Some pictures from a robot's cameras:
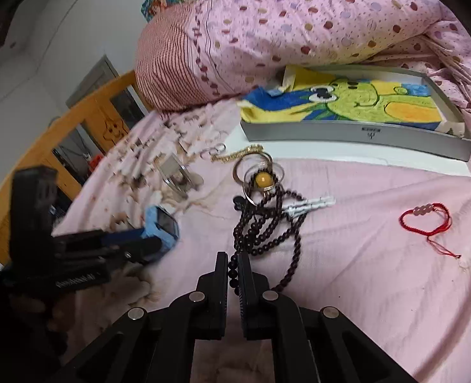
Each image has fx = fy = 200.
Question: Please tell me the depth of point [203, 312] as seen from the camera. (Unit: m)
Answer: 0.069 m

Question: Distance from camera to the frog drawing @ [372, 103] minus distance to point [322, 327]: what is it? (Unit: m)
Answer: 0.188 m

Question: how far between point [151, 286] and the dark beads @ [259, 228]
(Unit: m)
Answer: 0.127 m

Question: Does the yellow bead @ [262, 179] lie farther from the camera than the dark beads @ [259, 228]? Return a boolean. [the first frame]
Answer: true

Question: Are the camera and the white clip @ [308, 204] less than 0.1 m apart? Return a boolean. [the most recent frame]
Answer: false

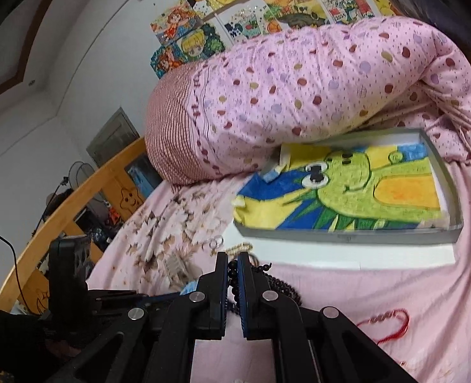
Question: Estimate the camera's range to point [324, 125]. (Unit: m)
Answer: 0.305 m

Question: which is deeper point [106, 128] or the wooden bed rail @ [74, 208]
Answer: point [106, 128]

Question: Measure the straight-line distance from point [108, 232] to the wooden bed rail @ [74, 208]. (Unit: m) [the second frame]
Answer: 1.708 m

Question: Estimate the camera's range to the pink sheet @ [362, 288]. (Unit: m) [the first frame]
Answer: 0.107 m

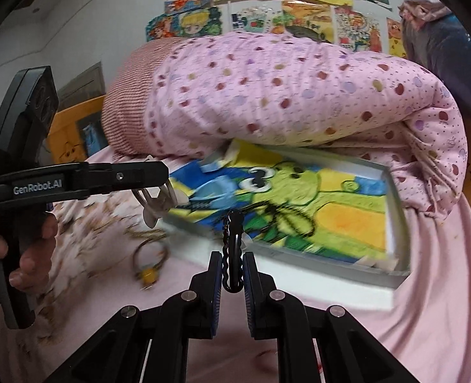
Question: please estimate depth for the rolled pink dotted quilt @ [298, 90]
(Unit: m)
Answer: 0.270 m

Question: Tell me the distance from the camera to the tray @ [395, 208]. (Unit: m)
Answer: 0.226 m

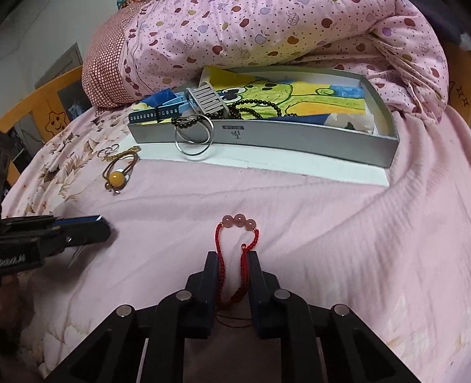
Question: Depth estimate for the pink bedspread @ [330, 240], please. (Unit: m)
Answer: 0.112 m

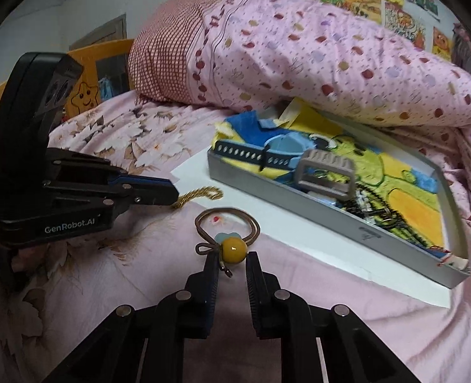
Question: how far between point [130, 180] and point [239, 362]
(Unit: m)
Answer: 0.158 m

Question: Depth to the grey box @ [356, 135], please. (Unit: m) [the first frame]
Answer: 0.198 m

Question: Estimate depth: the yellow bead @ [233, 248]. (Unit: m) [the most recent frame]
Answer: 0.123 m

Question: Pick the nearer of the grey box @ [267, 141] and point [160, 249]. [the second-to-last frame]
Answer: point [160, 249]

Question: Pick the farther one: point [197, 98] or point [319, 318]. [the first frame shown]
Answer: point [197, 98]

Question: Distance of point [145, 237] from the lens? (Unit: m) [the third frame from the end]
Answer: 0.259 m

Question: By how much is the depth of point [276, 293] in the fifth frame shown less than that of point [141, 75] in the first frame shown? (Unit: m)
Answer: 0.383 m

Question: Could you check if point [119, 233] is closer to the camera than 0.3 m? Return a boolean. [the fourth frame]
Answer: true

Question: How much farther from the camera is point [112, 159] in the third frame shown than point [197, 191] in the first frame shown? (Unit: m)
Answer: 0.247 m

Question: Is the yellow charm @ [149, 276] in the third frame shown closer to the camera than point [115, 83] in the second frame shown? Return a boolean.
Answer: true

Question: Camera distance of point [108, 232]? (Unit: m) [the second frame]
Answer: 1.807 m

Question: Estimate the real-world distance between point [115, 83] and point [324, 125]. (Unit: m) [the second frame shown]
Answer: 1.571 m

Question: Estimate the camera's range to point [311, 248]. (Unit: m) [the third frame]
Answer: 0.215 m

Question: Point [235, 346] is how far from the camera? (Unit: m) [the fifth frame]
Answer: 0.096 m

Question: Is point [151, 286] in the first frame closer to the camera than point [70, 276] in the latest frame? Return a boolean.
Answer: false

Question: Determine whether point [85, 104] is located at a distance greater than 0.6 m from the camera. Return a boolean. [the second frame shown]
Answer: true

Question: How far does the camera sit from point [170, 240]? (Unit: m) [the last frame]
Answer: 0.158 m

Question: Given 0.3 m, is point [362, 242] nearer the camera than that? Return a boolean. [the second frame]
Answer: true

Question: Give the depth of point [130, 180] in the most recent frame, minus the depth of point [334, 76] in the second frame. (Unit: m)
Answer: -0.104 m

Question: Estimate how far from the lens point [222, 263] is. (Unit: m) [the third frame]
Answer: 0.106 m

